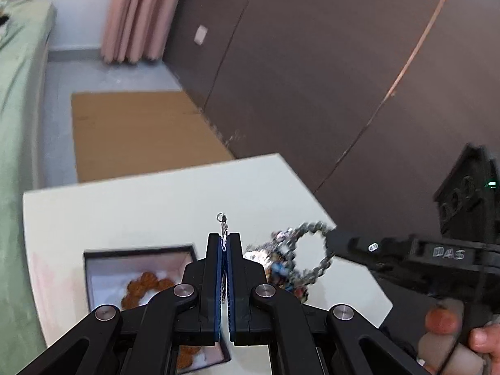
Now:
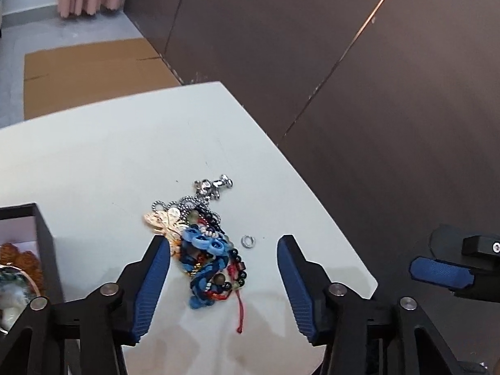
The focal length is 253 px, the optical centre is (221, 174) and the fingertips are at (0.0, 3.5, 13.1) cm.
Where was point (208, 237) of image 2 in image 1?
[288, 270]
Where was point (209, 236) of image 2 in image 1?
[288, 269]
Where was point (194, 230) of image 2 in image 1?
[279, 264]
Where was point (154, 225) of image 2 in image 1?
[251, 260]
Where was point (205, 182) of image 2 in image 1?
[280, 233]
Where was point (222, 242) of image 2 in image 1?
[298, 272]
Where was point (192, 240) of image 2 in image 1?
[279, 271]
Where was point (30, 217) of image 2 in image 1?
[180, 254]
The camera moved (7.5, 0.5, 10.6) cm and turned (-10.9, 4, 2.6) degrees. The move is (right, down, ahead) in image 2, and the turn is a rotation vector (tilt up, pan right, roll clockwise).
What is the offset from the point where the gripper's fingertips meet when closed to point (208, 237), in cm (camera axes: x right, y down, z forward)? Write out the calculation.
Same point in image 1: (288, 270)
Lens distortion: too large to triangulate
Depth by eye: about 19.9 cm
Right of the camera = (x - centre x) * depth / focal length = (208 - 221) * 19.9 / 253 = -1.0 cm
Down from the camera = (y - centre y) * depth / focal length = (237 - 174) * 19.9 / 253 = 5.0 cm
From the fingertips = (right, down, depth) - fingertips = (-1.0, 5.0, 19.9) - (0.0, 3.5, 13.1) = (-1.0, 1.5, 6.8) cm
Is that point where the fingertips would close? no
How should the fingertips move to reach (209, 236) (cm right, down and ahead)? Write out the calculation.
Same point in image 1: (288, 269)
Lens distortion: too large to triangulate
Depth by eye: about 20.5 cm
Right of the camera = (x - centre x) * depth / focal length = (209 - 221) * 20.5 / 253 = -1.0 cm
Down from the camera = (y - centre y) * depth / focal length = (236 - 174) * 20.5 / 253 = 5.0 cm
From the fingertips = (right, down, depth) - fingertips = (-1.0, 5.0, 20.5) - (0.0, 3.5, 13.1) = (-1.0, 1.5, 7.4) cm
Is that point where the fingertips would close? no
